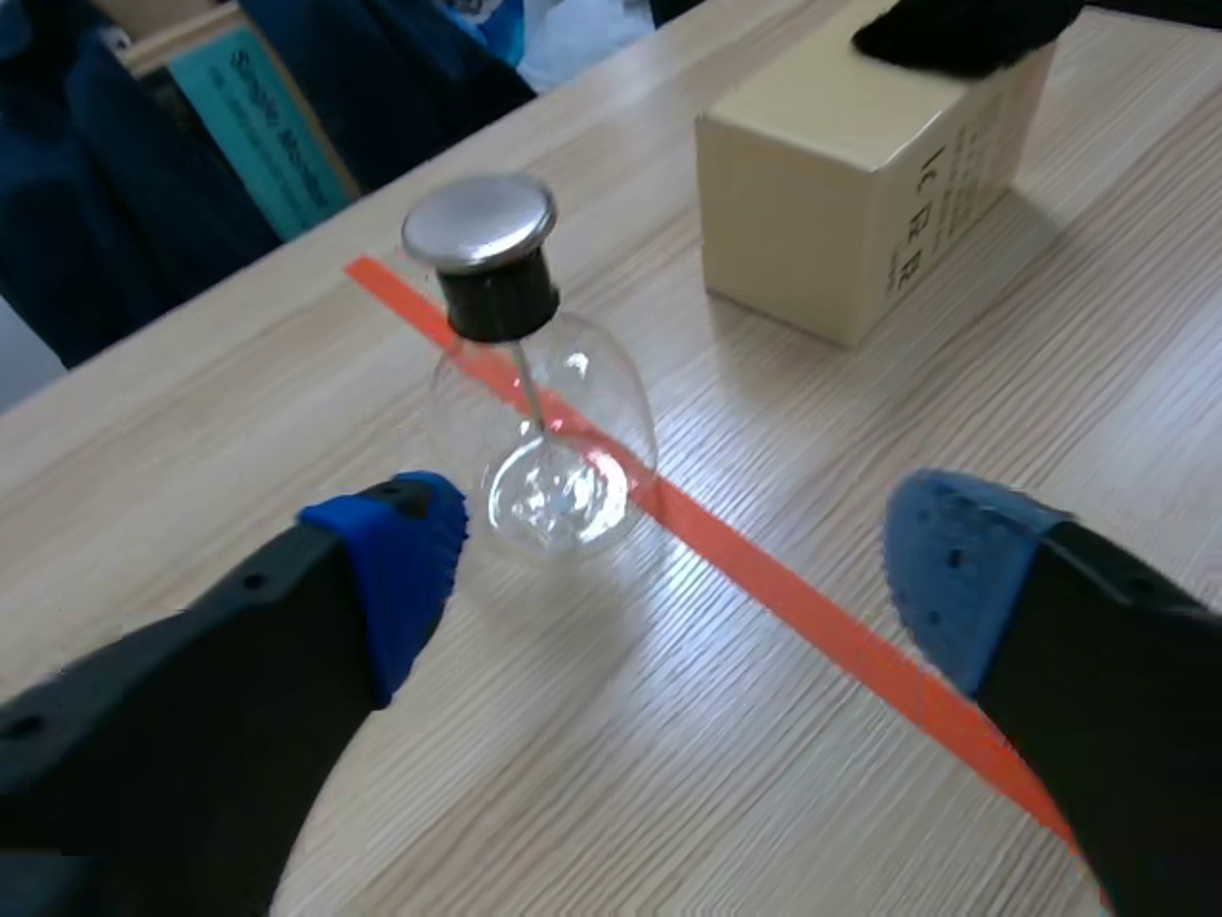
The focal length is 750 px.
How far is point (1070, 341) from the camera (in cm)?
36.1
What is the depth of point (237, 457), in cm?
39.9
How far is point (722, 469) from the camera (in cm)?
34.8
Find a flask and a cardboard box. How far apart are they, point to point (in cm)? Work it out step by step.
Flask: at (541, 421), depth ~ 28.6 cm
Cardboard box: at (846, 167), depth ~ 31.0 cm
Offset in the image plane ~ 16.4 cm
Depth offset = 31.0 - 28.6 = 2.4 cm
Distance = sqrt(offset in the image plane**2 + depth offset**2) = sqrt(16.4**2 + 2.4**2) = 16.6 cm
